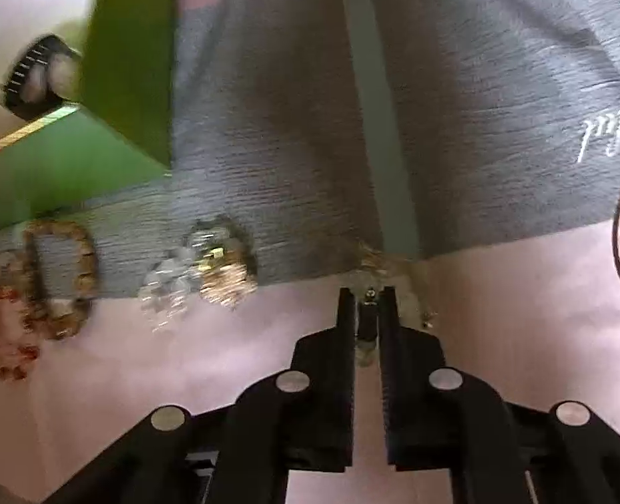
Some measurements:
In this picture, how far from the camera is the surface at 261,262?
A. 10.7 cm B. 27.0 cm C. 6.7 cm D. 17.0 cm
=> D
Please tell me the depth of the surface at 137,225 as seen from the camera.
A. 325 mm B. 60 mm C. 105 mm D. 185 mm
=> D
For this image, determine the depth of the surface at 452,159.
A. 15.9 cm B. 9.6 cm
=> A
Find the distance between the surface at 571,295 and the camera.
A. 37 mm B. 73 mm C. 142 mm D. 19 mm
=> C
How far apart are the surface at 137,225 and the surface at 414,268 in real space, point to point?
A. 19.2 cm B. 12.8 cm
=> B
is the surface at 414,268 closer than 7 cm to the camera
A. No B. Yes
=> A
